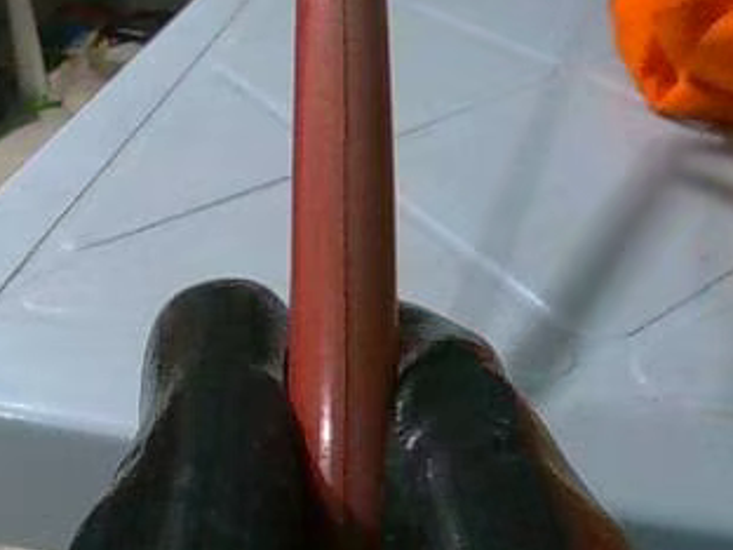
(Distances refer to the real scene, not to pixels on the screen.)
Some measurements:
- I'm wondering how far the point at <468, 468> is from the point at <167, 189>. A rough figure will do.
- 9 inches.
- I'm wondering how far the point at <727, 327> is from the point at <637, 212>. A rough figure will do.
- 2 inches.
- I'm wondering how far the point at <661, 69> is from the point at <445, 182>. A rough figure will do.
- 4 inches.
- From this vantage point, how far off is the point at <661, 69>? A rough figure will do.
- 13 inches.
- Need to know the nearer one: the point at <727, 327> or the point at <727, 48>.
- The point at <727, 327>.
